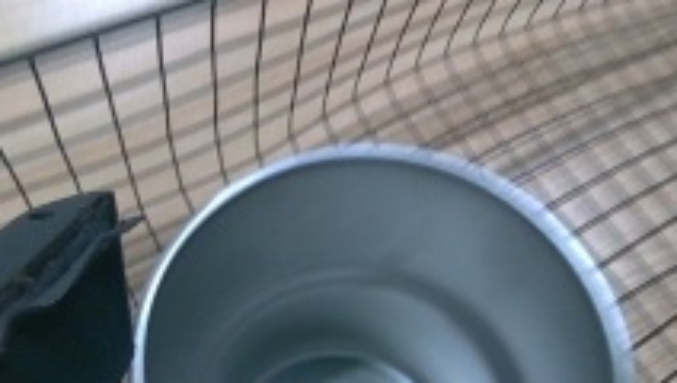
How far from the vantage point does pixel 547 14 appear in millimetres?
281

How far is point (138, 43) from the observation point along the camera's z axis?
0.253 m

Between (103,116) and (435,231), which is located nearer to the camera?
(435,231)

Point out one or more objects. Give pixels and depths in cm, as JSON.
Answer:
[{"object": "basket", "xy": [653, 49], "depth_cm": 27.7}]

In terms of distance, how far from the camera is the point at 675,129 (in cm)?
25.4

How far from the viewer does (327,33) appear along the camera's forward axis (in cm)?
26.2

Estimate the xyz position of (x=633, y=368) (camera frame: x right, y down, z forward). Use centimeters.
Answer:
(8.9, 5.3, 20.1)

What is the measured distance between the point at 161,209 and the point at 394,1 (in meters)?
0.125

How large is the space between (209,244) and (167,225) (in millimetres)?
96

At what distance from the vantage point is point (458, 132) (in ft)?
0.796

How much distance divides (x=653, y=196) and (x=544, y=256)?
0.138 metres

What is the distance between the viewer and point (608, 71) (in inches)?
10.52

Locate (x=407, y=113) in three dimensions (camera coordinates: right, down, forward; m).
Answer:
(0.024, -0.027, 0.245)

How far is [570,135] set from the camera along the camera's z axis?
247mm

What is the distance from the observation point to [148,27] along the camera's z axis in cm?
25.8

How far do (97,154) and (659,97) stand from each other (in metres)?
0.204

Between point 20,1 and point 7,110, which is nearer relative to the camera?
point 7,110

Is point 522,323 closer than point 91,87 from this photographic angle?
Yes
